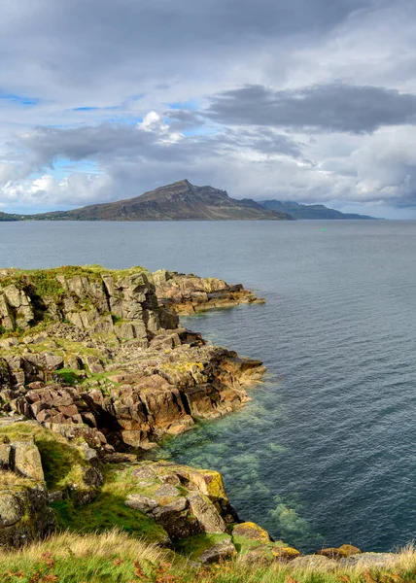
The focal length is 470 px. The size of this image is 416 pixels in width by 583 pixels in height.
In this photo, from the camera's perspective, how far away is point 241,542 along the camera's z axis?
25.3m

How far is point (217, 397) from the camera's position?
176 feet

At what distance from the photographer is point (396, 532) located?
30859mm

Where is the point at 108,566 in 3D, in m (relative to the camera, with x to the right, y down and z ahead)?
(-3.49, 9.66, 16.41)

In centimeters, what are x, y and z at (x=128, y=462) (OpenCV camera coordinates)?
(-573, 1234, 3388)

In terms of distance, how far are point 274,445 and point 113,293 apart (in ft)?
119

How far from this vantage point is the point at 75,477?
2595cm

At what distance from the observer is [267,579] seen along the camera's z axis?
17141mm

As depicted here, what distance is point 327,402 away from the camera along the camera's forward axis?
167 feet

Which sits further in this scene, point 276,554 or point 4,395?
point 4,395

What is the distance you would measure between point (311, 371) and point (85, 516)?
135 feet

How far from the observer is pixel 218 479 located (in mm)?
30828

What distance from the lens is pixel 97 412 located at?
46.0 m

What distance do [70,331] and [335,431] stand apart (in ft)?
118

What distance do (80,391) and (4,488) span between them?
28144 millimetres

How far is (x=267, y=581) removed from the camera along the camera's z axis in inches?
666

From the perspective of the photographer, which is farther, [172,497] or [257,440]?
[257,440]

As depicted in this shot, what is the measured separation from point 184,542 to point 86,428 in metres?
16.0

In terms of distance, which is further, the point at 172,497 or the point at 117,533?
the point at 172,497

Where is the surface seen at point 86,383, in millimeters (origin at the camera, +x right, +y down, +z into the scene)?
(-13084, 9852, 50219)

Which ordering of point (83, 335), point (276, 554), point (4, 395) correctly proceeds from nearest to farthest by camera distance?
1. point (276, 554)
2. point (4, 395)
3. point (83, 335)

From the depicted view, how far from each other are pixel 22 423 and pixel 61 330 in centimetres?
3221

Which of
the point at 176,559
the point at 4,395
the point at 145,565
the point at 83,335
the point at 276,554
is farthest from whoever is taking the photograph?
the point at 83,335
